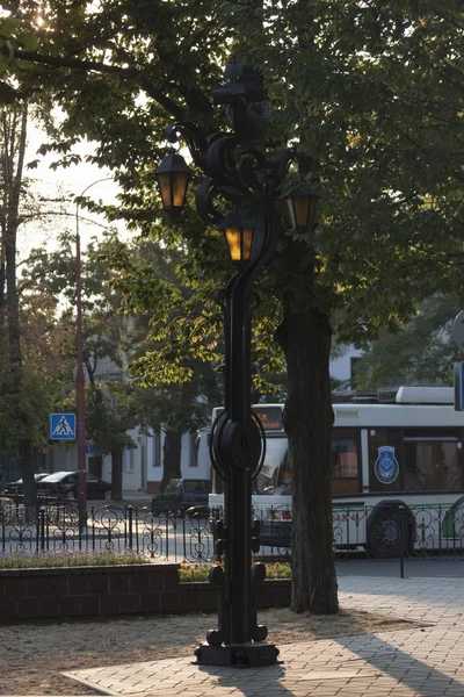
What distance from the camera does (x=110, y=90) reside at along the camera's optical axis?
15695mm

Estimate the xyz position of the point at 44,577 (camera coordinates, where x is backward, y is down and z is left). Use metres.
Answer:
(-15.02, 2.55, 2.08)

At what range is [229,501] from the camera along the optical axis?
11367 mm

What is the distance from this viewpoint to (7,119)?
40.3 meters

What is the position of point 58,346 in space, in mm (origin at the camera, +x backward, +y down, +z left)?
(-43000, -55, 5523)

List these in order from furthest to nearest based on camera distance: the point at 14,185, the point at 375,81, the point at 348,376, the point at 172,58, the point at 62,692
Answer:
the point at 348,376 → the point at 14,185 → the point at 172,58 → the point at 375,81 → the point at 62,692

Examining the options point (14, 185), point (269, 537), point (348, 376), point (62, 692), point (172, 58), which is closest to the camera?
point (62, 692)

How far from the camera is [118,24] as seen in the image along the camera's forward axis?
1548cm

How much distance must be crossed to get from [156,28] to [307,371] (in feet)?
13.9

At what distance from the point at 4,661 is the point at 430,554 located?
16.3 metres

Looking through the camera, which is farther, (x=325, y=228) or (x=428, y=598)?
(x=428, y=598)

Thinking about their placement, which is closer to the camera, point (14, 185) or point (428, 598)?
point (428, 598)

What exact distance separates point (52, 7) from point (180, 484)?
99.1 ft

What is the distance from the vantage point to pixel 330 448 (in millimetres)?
15688

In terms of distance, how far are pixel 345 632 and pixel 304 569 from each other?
185cm

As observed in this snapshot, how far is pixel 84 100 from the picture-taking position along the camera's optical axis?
51.6 ft

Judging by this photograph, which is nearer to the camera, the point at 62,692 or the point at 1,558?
the point at 62,692

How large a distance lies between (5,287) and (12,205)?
7.95m

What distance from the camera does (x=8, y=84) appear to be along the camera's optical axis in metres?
15.6

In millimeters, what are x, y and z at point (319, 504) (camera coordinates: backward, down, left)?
(-15367, 1776, -997)

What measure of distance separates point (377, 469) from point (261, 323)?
403 inches

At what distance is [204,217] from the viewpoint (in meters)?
12.0

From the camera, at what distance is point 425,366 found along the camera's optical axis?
43.4 meters
